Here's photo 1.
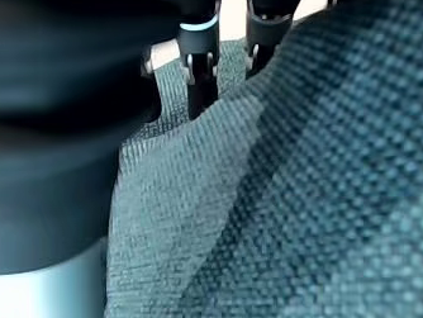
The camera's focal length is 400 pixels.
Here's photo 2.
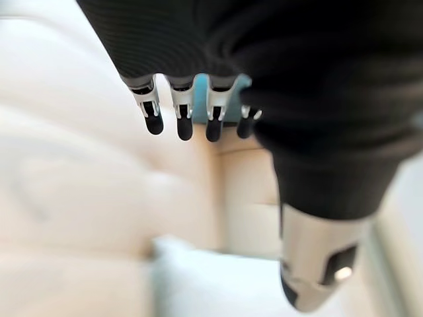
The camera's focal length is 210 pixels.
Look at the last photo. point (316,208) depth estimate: 6.4 cm
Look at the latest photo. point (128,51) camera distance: 7.5 cm
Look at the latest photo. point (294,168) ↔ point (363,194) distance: 1.9 cm
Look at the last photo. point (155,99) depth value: 14.7 cm
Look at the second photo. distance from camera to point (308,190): 6.2 cm
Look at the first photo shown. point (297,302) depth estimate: 8.0 cm
